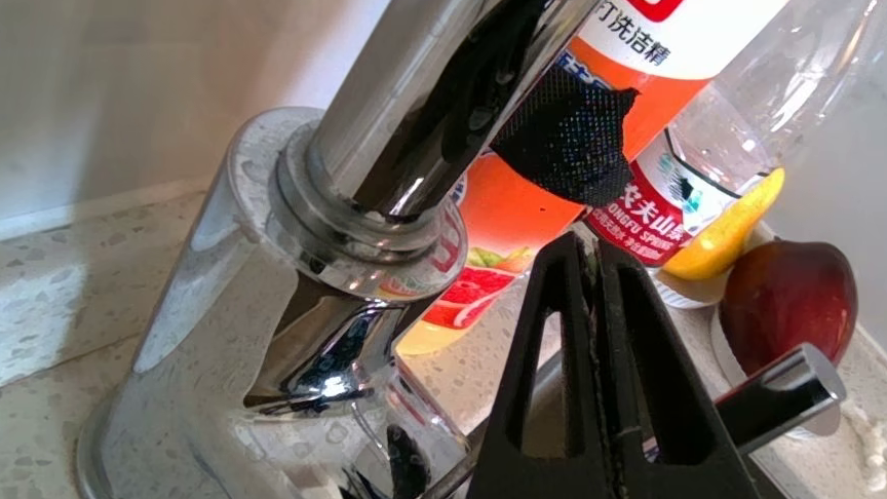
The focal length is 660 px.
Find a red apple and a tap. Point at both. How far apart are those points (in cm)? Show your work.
Red apple: at (789, 293), depth ≈ 35.9 cm
Tap: at (269, 421), depth ≈ 12.1 cm
Gap in the image plane ≈ 19.2 cm
Depth gap = 35.9 - 12.1 = 23.8 cm
Total distance = √(gap in the image plane² + depth gap²) = √(19.2² + 23.8²) = 30.6 cm
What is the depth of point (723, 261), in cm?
38.5
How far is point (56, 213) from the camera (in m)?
0.144
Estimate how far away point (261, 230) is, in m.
0.103
